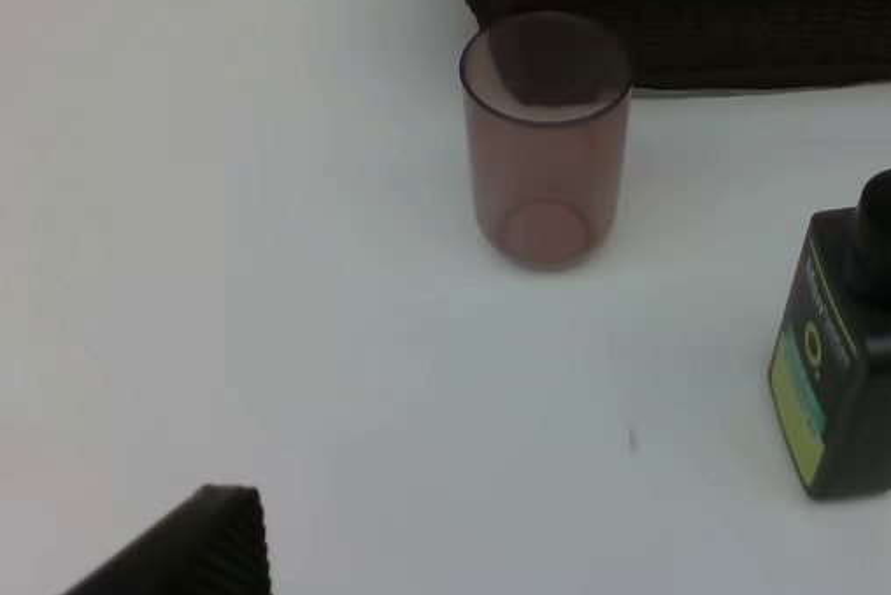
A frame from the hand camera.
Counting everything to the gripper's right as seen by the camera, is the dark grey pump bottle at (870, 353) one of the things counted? yes
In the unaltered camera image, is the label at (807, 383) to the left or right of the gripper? right
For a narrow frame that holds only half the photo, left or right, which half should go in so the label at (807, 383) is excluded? left
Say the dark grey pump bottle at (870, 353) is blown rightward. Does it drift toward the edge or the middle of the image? the edge
